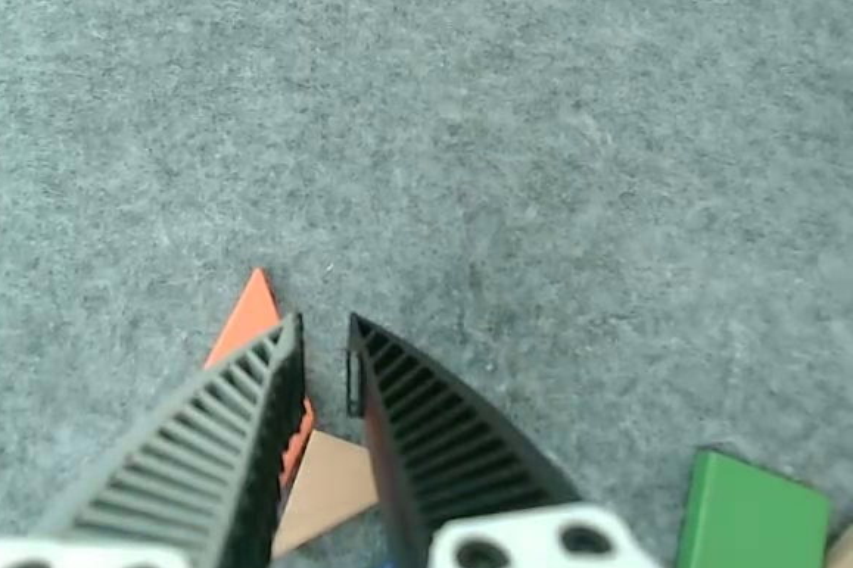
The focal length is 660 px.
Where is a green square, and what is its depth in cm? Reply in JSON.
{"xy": [750, 537], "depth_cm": 18.1}
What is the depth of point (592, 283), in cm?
21.4
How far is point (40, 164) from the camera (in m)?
0.213
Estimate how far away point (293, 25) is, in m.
0.243
